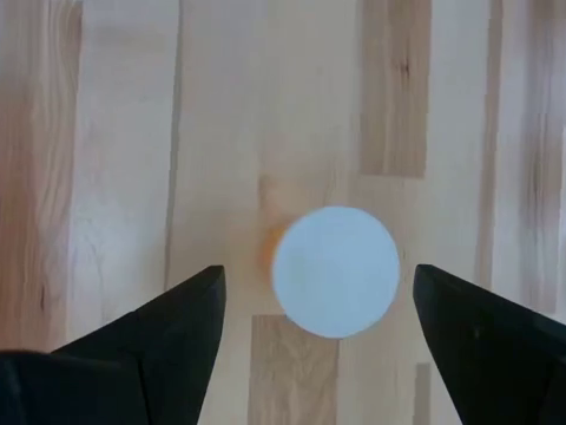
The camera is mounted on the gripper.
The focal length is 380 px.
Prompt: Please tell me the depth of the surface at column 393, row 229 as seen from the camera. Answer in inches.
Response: Approximately 8 inches

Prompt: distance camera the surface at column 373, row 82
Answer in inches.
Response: Approximately 8 inches

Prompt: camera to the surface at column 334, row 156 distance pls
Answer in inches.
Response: Approximately 8 inches

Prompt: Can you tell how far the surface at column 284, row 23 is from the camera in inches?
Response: Approximately 8 inches

